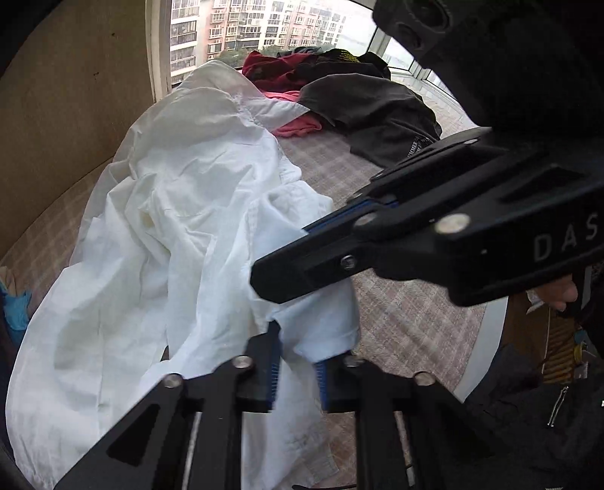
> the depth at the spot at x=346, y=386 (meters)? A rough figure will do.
Approximately 0.07 meters.
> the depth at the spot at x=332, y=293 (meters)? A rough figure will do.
Approximately 0.09 meters.
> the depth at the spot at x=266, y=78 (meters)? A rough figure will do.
Approximately 0.37 meters.
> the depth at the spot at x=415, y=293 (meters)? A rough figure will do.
Approximately 0.27 meters.
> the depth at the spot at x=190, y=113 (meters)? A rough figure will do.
Approximately 0.23 meters.
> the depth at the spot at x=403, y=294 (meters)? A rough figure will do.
Approximately 0.27 meters.
